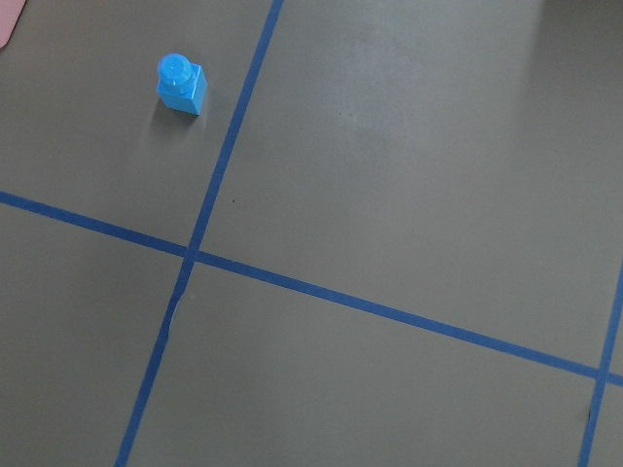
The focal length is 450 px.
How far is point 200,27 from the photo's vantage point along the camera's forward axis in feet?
1.384

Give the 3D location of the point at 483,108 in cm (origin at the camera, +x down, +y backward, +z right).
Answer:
(-12.0, -43.8, 16.6)

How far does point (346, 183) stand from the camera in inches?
16.53

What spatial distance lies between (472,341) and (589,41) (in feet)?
1.071

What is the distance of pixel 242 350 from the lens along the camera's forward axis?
0.398 m

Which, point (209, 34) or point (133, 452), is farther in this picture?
point (209, 34)

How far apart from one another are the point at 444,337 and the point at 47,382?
13.77 inches

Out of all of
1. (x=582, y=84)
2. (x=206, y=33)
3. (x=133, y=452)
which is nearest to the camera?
(x=133, y=452)

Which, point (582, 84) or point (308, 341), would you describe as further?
point (582, 84)

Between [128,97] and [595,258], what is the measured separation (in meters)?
0.466

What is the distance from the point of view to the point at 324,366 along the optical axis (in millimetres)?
403

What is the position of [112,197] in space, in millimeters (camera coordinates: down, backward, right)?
(-30, -400, -178)

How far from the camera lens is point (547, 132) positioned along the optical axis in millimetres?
442

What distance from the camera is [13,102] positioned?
0.400 meters

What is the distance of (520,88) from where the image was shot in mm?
443

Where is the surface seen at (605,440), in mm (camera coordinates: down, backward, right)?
(195, -419, 275)

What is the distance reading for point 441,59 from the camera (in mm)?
439

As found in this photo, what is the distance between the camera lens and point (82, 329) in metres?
0.388

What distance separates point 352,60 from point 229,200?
7.05 inches

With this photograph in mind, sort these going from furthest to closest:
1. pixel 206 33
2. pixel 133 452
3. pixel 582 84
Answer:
pixel 582 84, pixel 206 33, pixel 133 452

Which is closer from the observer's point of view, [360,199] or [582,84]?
[360,199]

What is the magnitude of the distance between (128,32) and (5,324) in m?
0.281

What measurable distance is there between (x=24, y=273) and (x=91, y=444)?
156mm
